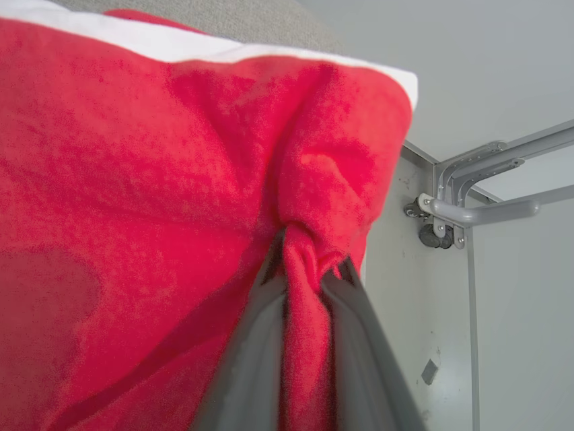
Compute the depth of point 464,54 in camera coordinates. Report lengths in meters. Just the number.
0.547
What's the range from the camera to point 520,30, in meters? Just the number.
0.486
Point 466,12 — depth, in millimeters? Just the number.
516
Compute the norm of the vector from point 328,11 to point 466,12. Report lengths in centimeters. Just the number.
22.6
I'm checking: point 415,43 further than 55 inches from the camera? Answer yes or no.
no
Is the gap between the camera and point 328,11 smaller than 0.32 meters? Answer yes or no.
no
